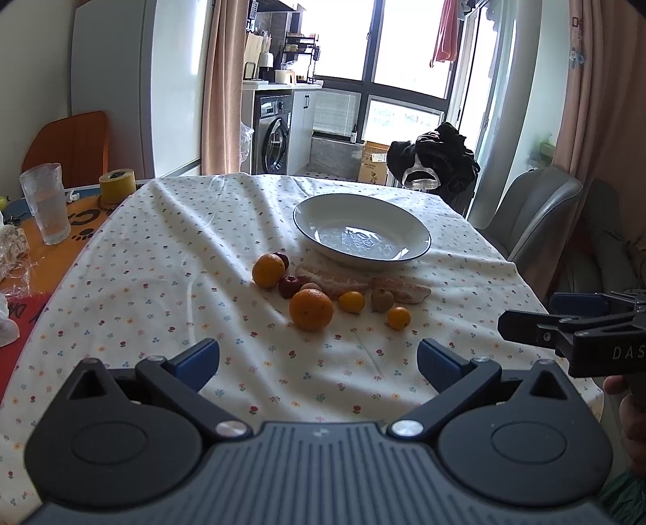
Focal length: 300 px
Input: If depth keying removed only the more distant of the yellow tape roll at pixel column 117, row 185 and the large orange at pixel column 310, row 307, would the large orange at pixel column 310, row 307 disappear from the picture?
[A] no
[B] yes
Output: A
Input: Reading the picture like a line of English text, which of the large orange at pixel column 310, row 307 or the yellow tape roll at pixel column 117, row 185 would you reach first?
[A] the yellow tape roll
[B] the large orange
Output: A
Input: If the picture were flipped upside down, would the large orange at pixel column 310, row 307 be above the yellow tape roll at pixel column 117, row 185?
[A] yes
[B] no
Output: A
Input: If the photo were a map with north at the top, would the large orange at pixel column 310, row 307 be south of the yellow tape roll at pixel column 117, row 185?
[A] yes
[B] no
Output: A
